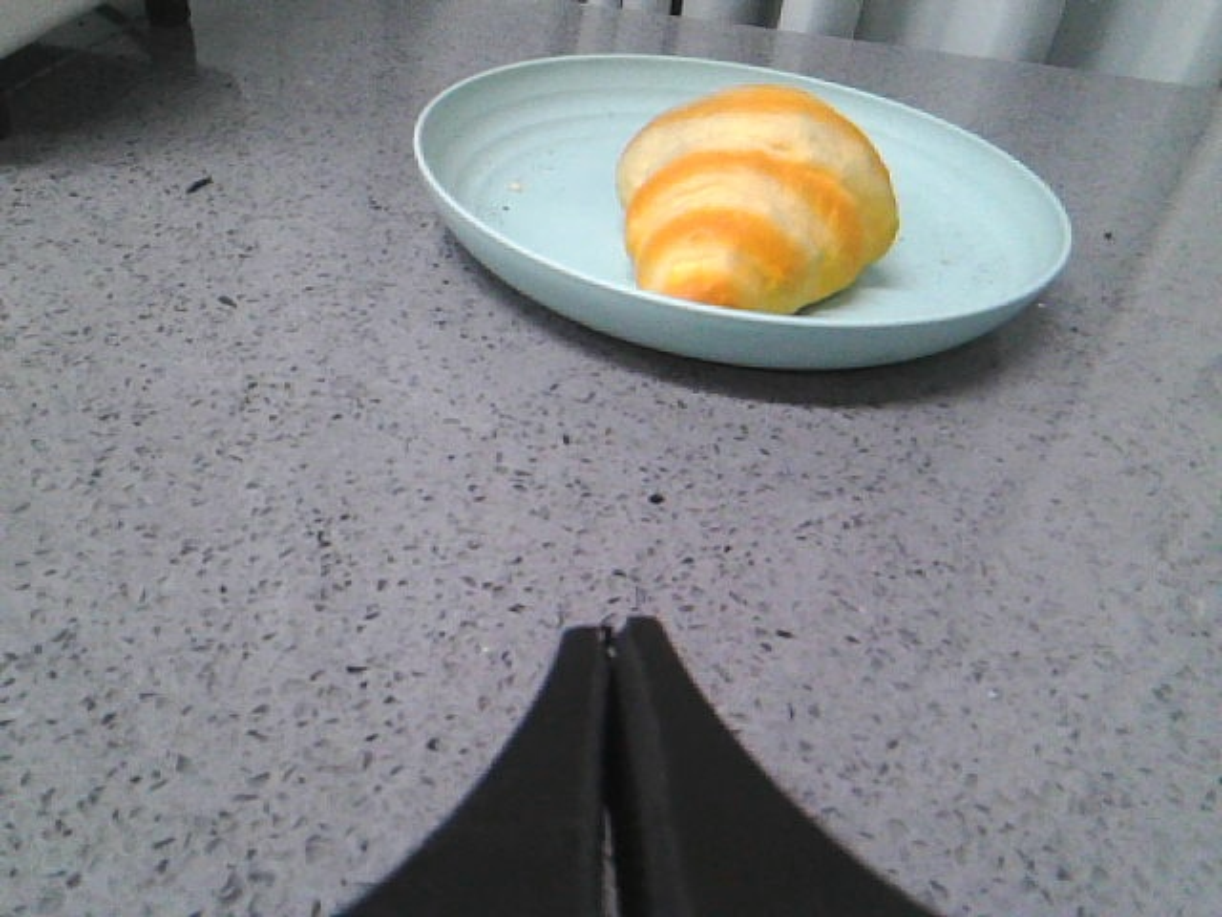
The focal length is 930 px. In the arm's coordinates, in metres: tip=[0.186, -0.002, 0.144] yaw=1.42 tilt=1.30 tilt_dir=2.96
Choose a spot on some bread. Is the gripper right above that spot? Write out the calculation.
Bread: at (758, 197)
Going straight down, the gripper lands at: (602, 864)
Error right in the picture ≈ 0.041 m
Error up in the picture ≈ 0.160 m
Picture right, in the arm's axes = (cos(yaw), sin(yaw)) = (cos(1.42), sin(1.42)) = (0.150, 0.989)
Picture up, in the arm's axes = (-sin(yaw), cos(yaw)) = (-0.989, 0.150)
Move = error right · picture right + error up · picture up = 0.041 · (0.150, 0.989) + 0.160 · (-0.989, 0.150) = (-0.152, 0.065) m
New position = tip + move = (0.186, -0.002) + (-0.152, 0.065) = (0.034, 0.063) m
Length of the move = √((-0.152)² + 0.065²) = 0.165 m
Lined up (within 0.02 m)? 0.165 ≥ 0.02, so no
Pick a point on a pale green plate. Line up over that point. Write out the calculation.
Pale green plate: at (556, 209)
Going straight down, the gripper lands at: (602, 864)
Error right in the picture ≈ -0.013 m
Error up in the picture ≈ 0.221 m
Picture right, in the arm's axes = (cos(yaw), sin(yaw)) = (cos(1.42), sin(1.42)) = (0.150, 0.989)
Picture up, in the arm's axes = (-sin(yaw), cos(yaw)) = (-0.989, 0.150)
Move = error right · picture right + error up · picture up = -0.013 · (0.150, 0.989) + 0.221 · (-0.989, 0.150) = (-0.221, 0.020) m
New position = tip + move = (0.186, -0.002) + (-0.221, 0.020) = (-0.035, 0.018) m
Length of the move = √((-0.221)² + 0.020²) = 0.222 m
Lined up before moving (within 0.02 m)? 0.222 ≥ 0.02, so no
